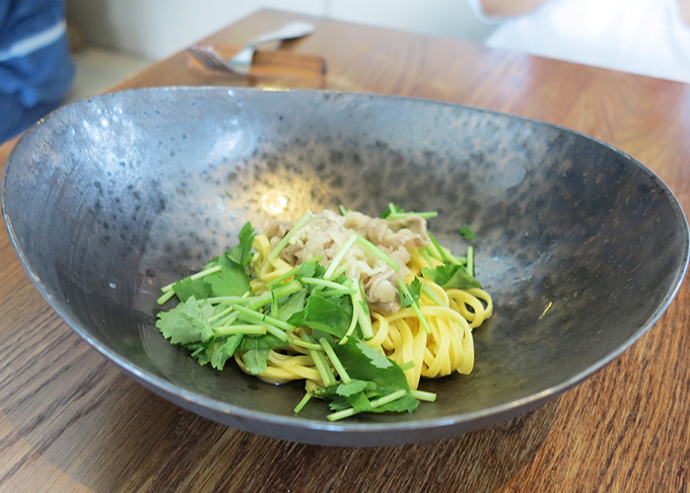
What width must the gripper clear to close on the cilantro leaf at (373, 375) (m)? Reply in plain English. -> The physical width of the cilantro leaf at (373, 375) comes out to 0.033 meters.
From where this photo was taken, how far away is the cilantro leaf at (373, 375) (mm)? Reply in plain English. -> The camera sees the cilantro leaf at (373, 375) at a depth of 241 millimeters.
